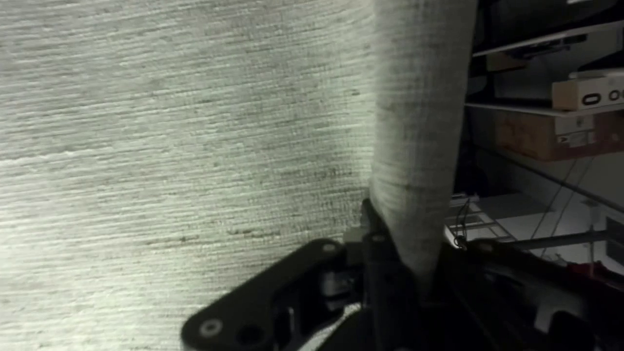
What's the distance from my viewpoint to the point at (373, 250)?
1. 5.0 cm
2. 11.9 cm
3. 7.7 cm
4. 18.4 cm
2

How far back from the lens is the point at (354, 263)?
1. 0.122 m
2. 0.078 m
1

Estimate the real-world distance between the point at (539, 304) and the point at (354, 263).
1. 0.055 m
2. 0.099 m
1

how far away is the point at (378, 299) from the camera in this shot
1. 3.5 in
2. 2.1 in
1

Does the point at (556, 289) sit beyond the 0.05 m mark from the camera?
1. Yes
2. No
1

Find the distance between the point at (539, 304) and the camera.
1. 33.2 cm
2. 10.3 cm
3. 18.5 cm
2

